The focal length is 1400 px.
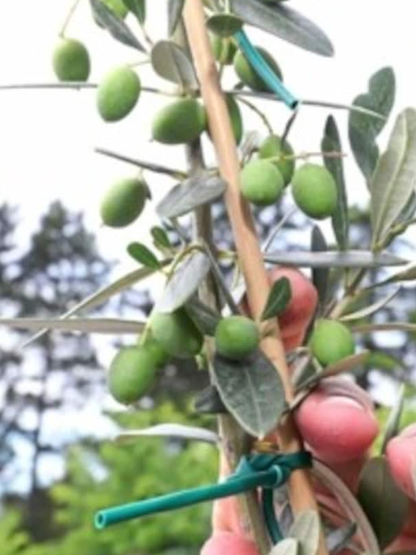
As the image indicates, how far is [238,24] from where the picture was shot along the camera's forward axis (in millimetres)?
502

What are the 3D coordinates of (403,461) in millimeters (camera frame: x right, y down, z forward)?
(69, 65, 493)

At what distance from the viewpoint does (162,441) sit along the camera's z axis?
5094 millimetres

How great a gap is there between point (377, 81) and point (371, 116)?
0.05ft

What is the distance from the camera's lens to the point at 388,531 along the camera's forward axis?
52cm

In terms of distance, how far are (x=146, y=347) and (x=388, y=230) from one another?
0.32ft

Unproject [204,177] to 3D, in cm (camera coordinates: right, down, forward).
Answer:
(0, -3, 49)

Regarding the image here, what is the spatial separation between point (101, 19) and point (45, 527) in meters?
8.83

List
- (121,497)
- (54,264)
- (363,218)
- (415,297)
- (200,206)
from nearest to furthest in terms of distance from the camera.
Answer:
(200,206)
(363,218)
(121,497)
(415,297)
(54,264)

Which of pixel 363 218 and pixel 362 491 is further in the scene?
pixel 363 218

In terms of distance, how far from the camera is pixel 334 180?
1.77 feet

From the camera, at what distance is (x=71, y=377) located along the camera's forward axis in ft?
31.6

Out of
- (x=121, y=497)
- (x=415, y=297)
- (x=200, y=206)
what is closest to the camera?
(x=200, y=206)

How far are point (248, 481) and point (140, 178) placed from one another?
0.12 metres

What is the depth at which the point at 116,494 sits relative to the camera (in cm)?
542

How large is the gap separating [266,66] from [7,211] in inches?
375

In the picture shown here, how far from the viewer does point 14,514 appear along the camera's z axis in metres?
6.29

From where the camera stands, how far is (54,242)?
985cm

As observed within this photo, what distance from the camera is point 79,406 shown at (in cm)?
946

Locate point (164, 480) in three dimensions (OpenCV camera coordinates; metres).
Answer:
(-0.16, 0.75, 5.18)

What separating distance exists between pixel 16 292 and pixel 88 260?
58cm

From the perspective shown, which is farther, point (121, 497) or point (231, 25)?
point (121, 497)
